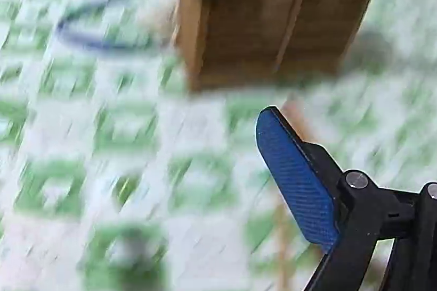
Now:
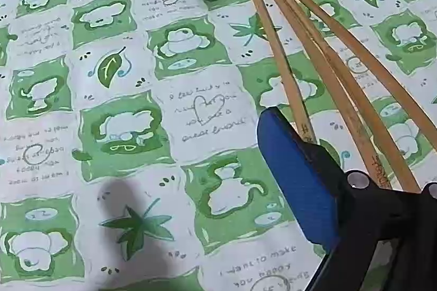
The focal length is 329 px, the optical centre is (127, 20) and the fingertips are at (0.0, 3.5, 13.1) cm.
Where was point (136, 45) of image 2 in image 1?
[155, 169]
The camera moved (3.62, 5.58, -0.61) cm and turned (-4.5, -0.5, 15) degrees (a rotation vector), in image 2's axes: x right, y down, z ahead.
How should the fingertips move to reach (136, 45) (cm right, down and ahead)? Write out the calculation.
Match in image 1: (155, 169)
Lens distortion: too large to triangulate
Depth ≈ 20.6 cm
Right of the camera = (x - centre x) × depth / focal length = (136 - 127) × 20.6 / 329 = 0.6 cm
Down from the camera = (y - centre y) × depth / focal length = (45 - 20) × 20.6 / 329 = 1.6 cm
Offset = (right, down, depth) - fingertips = (0.6, 1.6, 20.6) - (0.0, 3.5, 13.1) = (0.6, -1.9, 7.5) cm
Between the fingers? no
